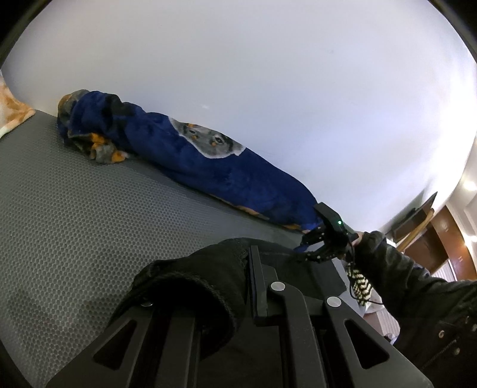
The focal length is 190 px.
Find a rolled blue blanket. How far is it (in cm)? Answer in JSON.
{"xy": [208, 166], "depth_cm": 35.4}
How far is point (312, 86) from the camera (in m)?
0.35
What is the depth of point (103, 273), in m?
0.20
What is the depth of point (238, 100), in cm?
35.5
